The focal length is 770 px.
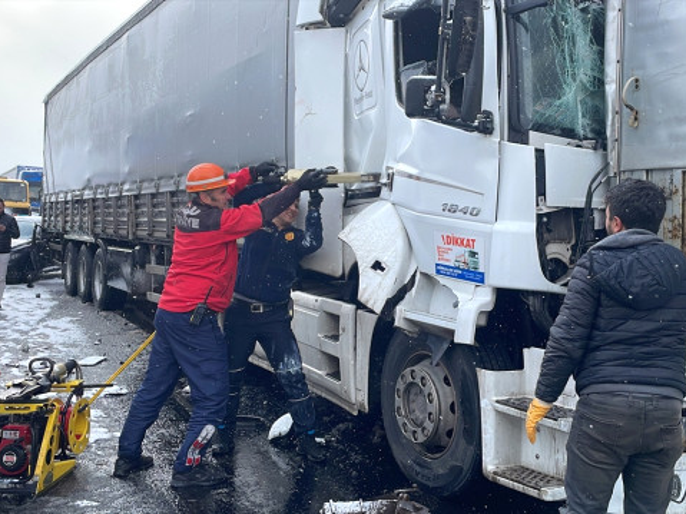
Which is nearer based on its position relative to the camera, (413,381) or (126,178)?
(413,381)

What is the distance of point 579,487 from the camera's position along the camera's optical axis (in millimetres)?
2780

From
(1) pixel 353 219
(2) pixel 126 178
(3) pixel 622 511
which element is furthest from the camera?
(2) pixel 126 178

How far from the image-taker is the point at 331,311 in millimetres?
5128

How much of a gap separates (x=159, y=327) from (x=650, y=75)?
301 cm

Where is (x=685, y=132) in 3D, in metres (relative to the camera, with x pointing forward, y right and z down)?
(3.33, 1.50, -0.54)

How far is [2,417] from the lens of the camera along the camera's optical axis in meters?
4.22

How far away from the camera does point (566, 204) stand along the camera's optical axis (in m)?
3.72

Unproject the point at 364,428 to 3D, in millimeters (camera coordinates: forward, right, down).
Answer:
(5725, 160, 1271)

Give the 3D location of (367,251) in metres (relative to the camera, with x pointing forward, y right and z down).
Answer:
(4.37, 0.14, -0.03)

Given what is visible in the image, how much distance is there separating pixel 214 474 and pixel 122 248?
6919 millimetres

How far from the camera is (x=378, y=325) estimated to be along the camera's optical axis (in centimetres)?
470

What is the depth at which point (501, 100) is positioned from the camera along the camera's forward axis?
382 centimetres

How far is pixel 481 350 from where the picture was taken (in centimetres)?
388

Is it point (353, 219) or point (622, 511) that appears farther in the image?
point (353, 219)

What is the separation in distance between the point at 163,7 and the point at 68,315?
4999 mm

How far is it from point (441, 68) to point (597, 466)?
6.73ft

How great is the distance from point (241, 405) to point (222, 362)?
1924mm

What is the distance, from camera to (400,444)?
4448 millimetres

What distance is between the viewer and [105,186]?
11.5m

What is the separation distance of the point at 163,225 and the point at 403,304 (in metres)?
5.30

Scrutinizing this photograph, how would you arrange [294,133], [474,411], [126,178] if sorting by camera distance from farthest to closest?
[126,178], [294,133], [474,411]
